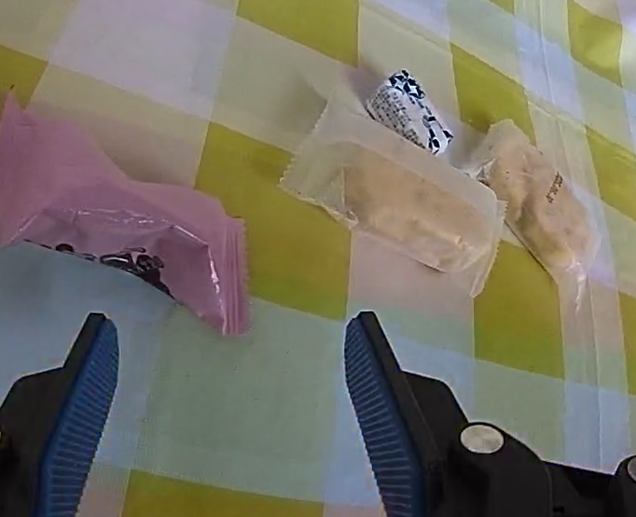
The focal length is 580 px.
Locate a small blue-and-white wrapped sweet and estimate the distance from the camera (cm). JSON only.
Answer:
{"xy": [411, 110], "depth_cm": 21.6}

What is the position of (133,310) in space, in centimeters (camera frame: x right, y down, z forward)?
(-4.8, 1.4, 14.7)

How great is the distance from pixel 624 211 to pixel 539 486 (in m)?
0.289

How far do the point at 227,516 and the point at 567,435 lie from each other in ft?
0.487

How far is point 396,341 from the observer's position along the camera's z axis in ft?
0.619

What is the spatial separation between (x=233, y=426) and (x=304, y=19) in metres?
0.166

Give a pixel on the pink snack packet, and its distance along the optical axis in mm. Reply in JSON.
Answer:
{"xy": [103, 219], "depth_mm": 126}

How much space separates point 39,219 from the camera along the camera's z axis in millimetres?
111

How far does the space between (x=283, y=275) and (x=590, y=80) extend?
0.289m

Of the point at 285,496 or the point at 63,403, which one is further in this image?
the point at 285,496

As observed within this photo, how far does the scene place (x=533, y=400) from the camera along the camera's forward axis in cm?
21.3

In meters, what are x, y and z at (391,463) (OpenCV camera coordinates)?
(0.013, 0.034, 0.090)

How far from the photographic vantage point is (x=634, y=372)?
26.0 cm

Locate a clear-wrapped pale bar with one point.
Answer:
(404, 202)

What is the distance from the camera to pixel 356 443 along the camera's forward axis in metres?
0.168

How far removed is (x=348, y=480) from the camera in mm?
161

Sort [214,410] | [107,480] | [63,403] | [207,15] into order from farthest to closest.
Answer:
[207,15]
[214,410]
[107,480]
[63,403]

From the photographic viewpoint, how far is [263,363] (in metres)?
0.162

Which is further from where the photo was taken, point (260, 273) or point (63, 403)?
point (260, 273)

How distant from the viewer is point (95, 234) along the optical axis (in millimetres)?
127
